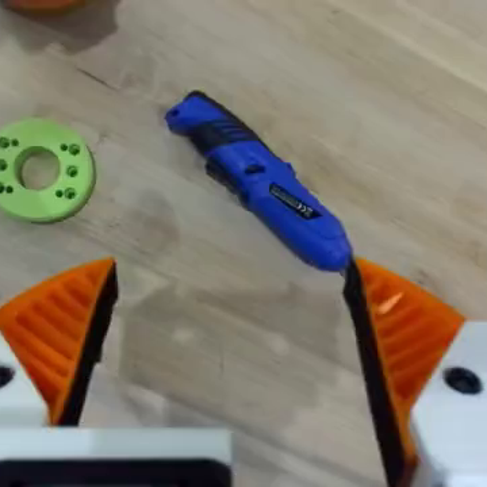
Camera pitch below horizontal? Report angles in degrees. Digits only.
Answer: 77
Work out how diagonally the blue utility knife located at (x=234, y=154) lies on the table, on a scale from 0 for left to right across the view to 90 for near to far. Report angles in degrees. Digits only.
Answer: 43
